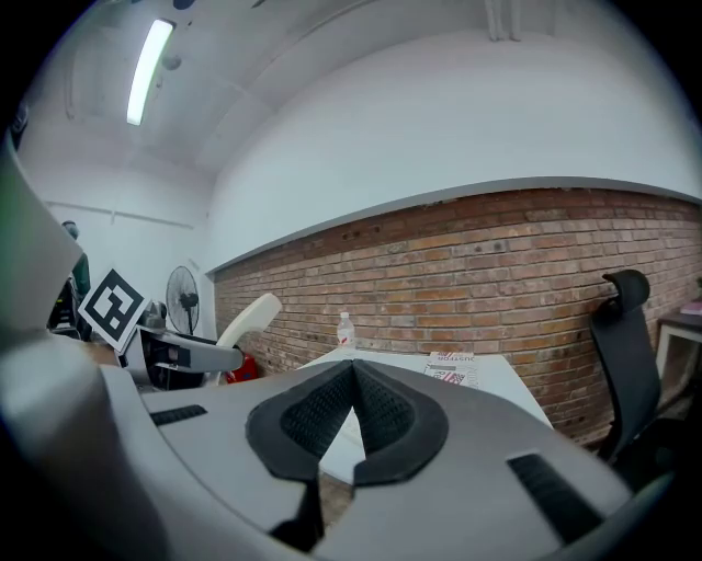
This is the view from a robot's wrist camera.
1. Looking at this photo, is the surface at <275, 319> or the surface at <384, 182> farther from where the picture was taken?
The surface at <275, 319>, I'd say.
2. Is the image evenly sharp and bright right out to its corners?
No, the corners fade to black and the nearest parts at the edges look blurry.
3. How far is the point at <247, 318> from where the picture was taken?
The depth is 196 mm.
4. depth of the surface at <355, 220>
Close to 894 mm.
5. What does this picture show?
A wide-angle view past a gripper's closed black fingers shows a white table with a clear bottle and a printed item on it, in a room with a brick and white wall, a fan and a black office chair.
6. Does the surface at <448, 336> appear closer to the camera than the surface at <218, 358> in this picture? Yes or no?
no
